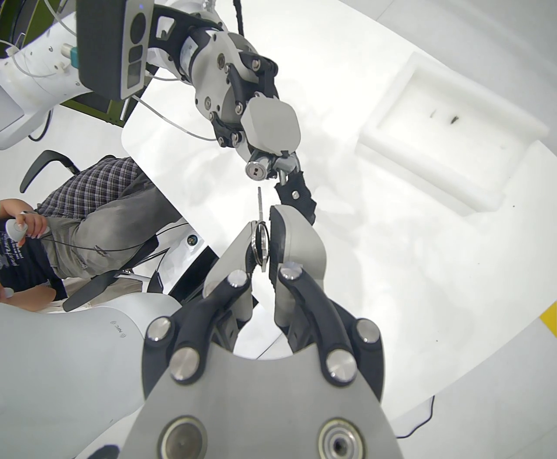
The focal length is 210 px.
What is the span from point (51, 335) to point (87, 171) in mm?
659

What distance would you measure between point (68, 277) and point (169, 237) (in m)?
0.39

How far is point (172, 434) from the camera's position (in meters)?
0.04

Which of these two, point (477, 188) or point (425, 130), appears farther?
point (425, 130)

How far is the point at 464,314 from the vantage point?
14.17 inches

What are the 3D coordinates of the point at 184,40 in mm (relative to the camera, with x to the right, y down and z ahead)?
(-85, -175, 193)

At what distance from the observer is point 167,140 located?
550 millimetres

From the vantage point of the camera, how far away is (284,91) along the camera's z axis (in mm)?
452

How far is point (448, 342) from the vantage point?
1.209 feet

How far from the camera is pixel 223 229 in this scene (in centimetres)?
51.0

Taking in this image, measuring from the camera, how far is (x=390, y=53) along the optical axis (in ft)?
1.26

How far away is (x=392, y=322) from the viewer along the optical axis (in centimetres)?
40.0

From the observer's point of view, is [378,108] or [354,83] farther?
[354,83]

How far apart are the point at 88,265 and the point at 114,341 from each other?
547 millimetres

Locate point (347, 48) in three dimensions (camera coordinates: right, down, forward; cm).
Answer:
(15.7, -35.3, 40.7)

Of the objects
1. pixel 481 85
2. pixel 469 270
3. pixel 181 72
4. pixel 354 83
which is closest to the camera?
pixel 181 72

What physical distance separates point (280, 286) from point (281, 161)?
120 millimetres

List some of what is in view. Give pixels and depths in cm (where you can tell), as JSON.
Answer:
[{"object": "silver key", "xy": [260, 204]}, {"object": "white foam tray", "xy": [413, 171], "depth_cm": 37.5}]
